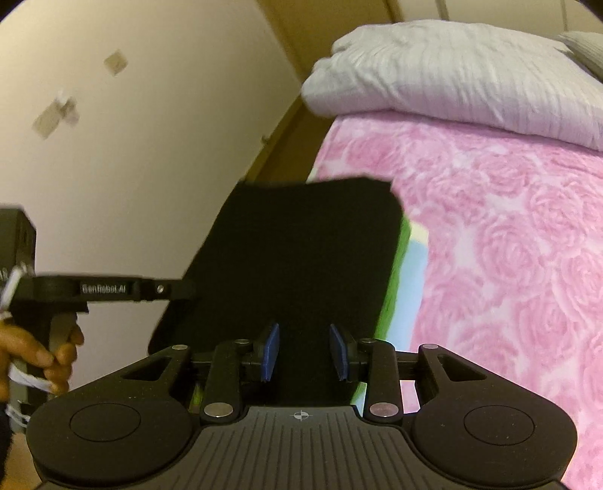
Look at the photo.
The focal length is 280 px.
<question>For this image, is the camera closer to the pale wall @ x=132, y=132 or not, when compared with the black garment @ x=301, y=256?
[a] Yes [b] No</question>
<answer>[b] No</answer>
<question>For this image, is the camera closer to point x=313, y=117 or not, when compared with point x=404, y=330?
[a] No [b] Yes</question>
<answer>[a] No</answer>
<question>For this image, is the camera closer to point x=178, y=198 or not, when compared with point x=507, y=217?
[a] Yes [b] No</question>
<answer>[b] No</answer>
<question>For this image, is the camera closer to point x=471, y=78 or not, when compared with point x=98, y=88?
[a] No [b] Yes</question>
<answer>[b] Yes</answer>
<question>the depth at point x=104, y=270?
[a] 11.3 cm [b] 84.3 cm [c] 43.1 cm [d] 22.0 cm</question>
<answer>[b] 84.3 cm</answer>
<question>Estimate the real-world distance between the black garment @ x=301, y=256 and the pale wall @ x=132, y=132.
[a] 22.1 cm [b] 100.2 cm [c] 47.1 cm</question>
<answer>[b] 100.2 cm</answer>
